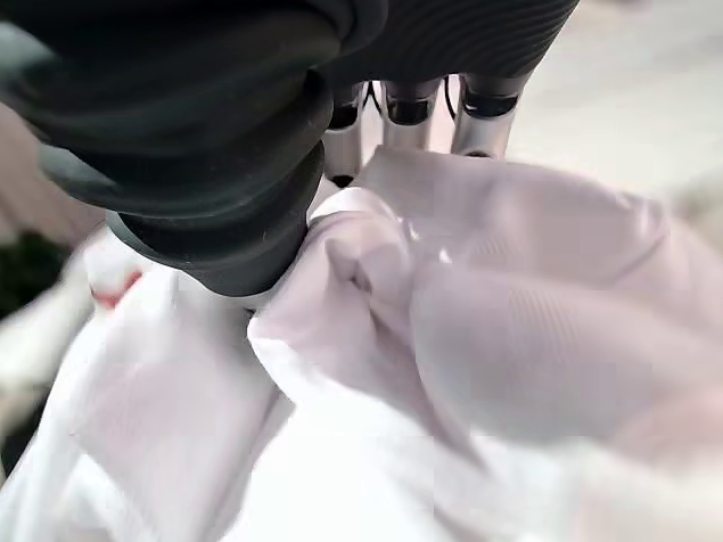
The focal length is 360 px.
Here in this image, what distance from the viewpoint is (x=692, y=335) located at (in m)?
0.087

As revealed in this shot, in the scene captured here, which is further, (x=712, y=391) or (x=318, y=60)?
(x=712, y=391)

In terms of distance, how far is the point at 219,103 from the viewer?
4.2cm

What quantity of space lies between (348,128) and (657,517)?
14.1cm

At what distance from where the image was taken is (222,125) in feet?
0.148

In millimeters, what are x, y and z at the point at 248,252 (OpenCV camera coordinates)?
(-20, -3, 61)

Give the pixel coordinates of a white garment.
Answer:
(453, 342)

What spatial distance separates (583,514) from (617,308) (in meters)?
0.046

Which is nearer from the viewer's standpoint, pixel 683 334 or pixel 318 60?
pixel 318 60

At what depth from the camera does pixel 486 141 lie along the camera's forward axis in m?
0.129

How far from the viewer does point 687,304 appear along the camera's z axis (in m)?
0.099

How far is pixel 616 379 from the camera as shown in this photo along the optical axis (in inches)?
3.16

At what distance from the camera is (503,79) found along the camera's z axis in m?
0.094

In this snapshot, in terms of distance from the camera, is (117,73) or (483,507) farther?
(483,507)

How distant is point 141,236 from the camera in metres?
0.060

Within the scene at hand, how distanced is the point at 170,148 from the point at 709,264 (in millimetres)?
133

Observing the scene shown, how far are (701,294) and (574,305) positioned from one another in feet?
0.144

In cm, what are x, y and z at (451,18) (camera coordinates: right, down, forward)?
(1.8, -5.1, 7.7)
